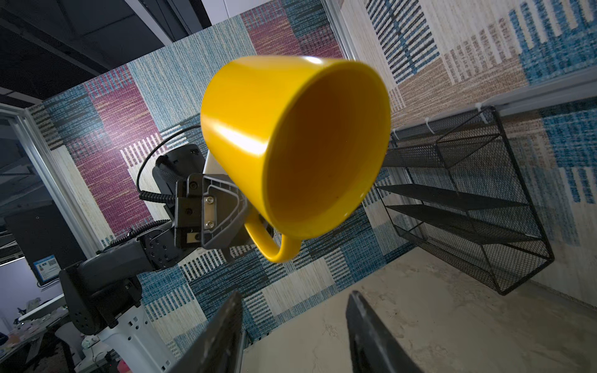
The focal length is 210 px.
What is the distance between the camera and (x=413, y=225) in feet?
2.44

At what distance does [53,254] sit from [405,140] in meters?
1.20

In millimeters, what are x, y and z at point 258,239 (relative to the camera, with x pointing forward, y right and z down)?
(155, -27, 38)

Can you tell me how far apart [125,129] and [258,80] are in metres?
0.80

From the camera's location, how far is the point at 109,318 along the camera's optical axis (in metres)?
0.38

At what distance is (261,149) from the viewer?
2.94 inches

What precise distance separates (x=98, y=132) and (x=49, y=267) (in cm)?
45.3

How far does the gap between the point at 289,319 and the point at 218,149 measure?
0.84m

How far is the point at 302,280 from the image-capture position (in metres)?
0.79

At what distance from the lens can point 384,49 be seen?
1.927ft

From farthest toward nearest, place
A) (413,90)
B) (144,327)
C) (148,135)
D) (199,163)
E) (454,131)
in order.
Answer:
(148,135), (413,90), (454,131), (144,327), (199,163)

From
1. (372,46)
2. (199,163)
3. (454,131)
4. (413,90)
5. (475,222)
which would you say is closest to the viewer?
(199,163)

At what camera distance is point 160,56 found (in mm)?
670

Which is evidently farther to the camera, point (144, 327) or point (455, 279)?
point (455, 279)

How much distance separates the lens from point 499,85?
1.237 feet

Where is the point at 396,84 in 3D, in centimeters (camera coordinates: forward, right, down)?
(60.6, 29.3, -27.1)

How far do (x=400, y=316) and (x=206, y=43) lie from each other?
941 millimetres

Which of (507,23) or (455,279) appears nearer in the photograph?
(507,23)

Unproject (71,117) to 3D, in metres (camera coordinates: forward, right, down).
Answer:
(0.654, -0.699, -0.196)

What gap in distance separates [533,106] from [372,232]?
0.57m

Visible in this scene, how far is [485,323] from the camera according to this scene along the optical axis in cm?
43.1

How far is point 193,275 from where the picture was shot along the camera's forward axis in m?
0.74

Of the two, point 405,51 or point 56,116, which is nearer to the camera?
point 405,51
